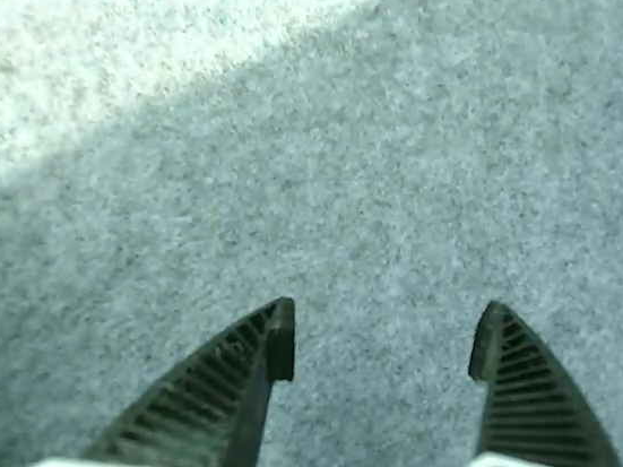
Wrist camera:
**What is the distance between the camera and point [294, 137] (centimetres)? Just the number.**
15.7

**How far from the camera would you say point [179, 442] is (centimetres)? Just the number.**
8.2

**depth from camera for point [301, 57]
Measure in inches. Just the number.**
6.4

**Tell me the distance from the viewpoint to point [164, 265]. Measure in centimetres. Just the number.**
14.4

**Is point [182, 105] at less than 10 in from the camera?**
yes

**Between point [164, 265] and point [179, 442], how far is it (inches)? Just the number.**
2.7

